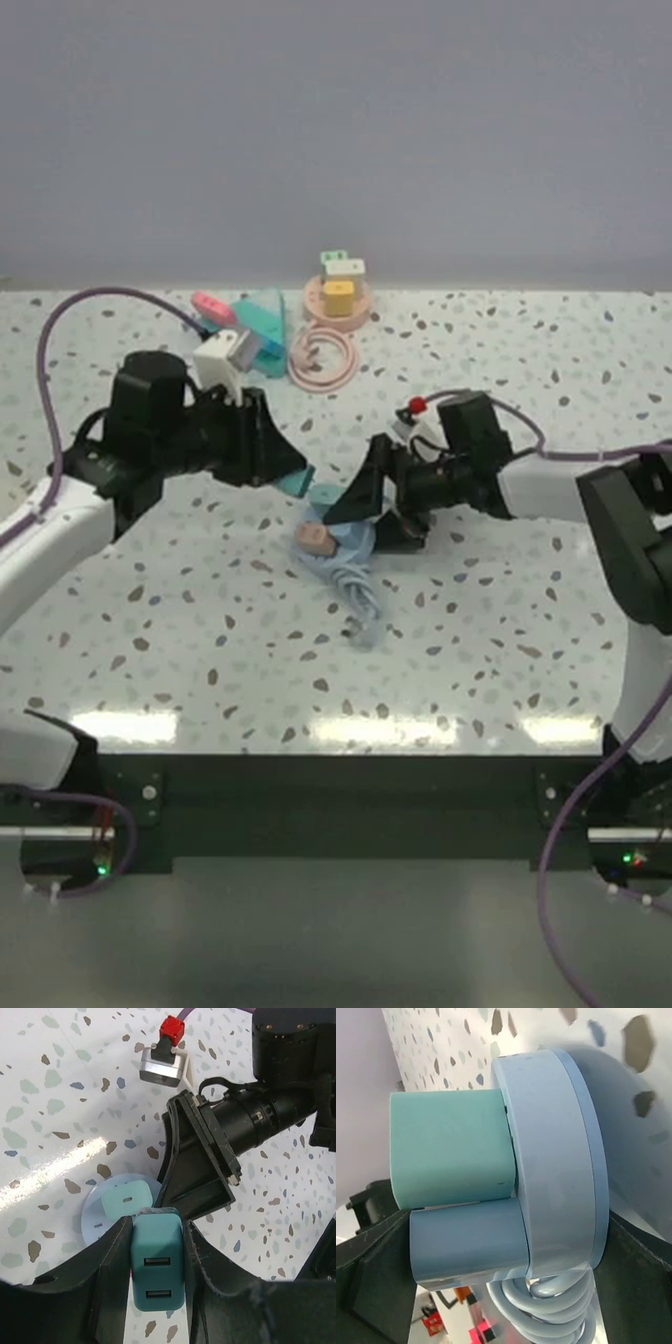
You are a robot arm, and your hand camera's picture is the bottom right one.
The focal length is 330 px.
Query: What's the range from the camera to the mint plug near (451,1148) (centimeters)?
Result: It's 11.1 centimeters away.
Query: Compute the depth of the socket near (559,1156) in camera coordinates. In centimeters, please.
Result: It's about 10.5 centimeters away.
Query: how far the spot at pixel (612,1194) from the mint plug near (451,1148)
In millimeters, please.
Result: Just about 87 millimeters.
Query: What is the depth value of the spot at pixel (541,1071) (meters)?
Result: Around 0.117 meters.
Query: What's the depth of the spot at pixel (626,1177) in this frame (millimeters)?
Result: It's roughly 144 millimeters from the lens.
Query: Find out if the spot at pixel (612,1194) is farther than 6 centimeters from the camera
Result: yes
